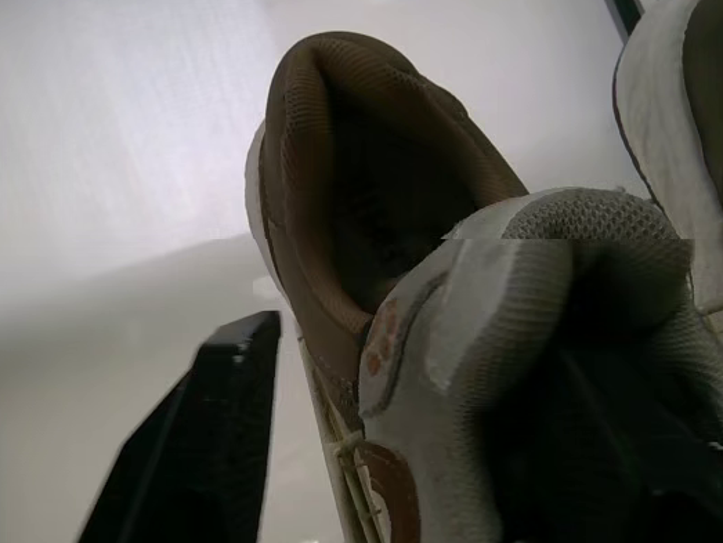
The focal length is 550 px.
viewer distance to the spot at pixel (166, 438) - 0.07 metres
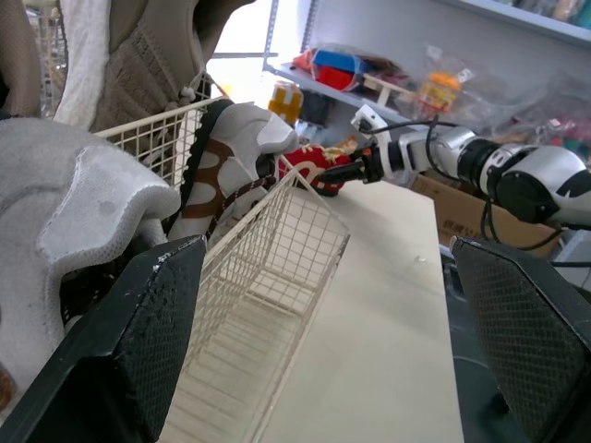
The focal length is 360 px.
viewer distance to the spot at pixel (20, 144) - 0.10 metres
